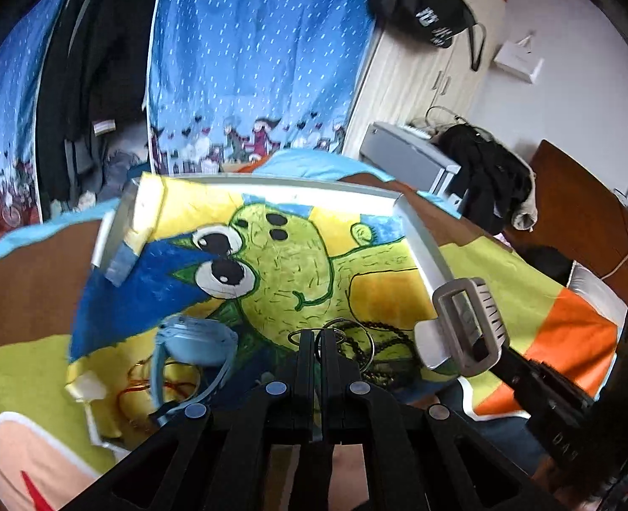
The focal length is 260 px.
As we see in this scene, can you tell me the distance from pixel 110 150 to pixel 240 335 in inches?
48.64

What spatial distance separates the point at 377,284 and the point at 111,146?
1278 millimetres

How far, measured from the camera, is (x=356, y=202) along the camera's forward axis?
332 mm

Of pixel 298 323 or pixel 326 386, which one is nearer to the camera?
pixel 326 386

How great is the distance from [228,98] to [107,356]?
0.738 m

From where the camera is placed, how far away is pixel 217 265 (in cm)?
22.6

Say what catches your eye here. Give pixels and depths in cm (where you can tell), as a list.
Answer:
- painted tray (428, 255): 30.8 cm
- thin metal ring (343, 338)

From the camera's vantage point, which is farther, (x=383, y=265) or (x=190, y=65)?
(x=190, y=65)

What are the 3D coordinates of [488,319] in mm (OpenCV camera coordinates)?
(111, 39, 134)

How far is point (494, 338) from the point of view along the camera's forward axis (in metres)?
0.126

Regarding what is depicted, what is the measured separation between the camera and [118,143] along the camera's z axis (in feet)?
2.784

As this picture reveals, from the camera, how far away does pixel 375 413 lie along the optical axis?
64 millimetres

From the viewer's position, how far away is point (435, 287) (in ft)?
0.957

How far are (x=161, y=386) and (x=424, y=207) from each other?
1.522 ft

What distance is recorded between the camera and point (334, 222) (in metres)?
0.311

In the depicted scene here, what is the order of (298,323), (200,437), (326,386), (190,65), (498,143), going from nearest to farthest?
(200,437) < (326,386) < (298,323) < (190,65) < (498,143)

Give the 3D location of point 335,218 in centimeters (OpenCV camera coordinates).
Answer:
(2.7, -4.6, 31.6)

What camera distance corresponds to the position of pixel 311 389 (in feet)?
0.263
